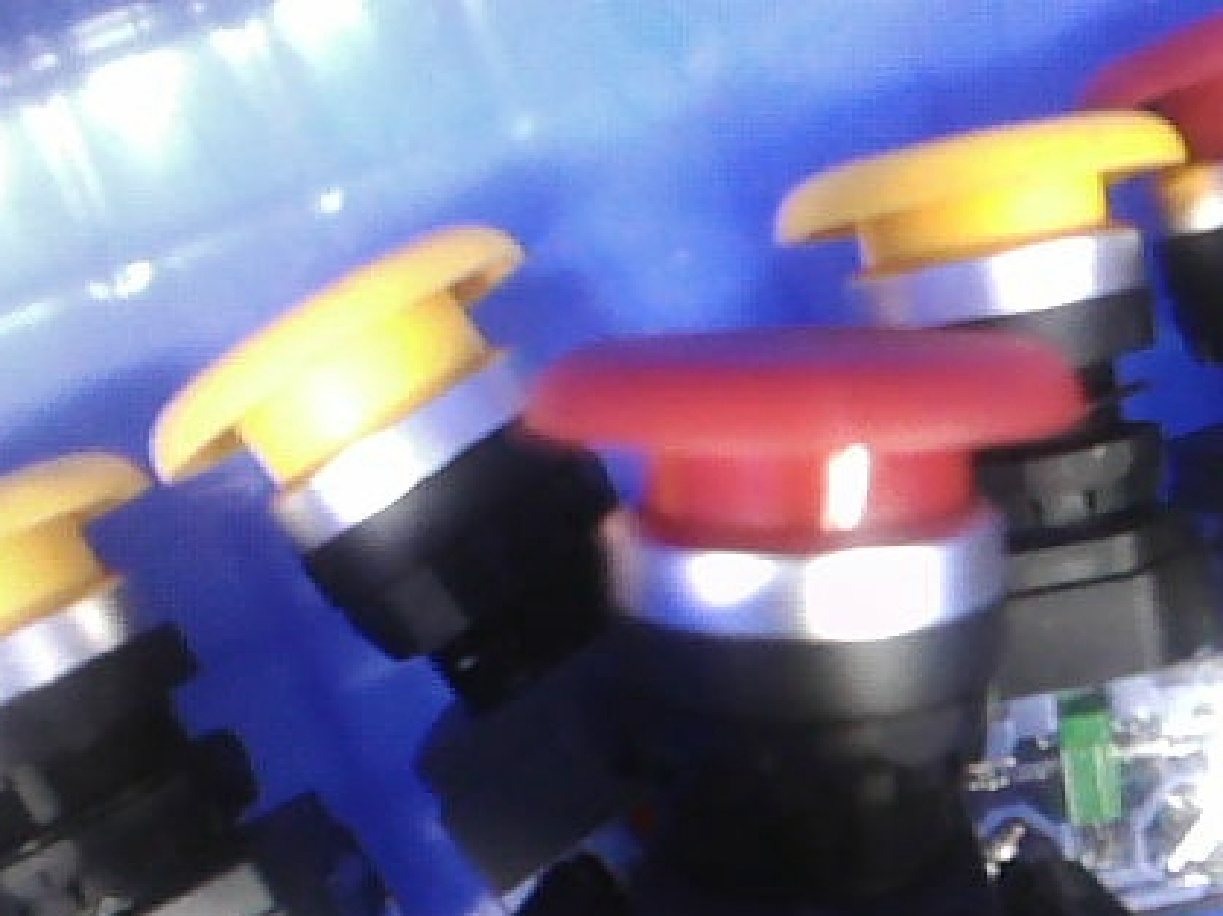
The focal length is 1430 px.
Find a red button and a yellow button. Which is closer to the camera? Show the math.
Red button: pixel (789, 439), depth ≈ 8.7 cm
Yellow button: pixel (386, 336), depth ≈ 12.0 cm
Compare the depths: 8.7 < 12.0
Answer: red button
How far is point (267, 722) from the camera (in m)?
0.154
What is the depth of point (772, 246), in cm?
15.2
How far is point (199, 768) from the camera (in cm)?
13.2
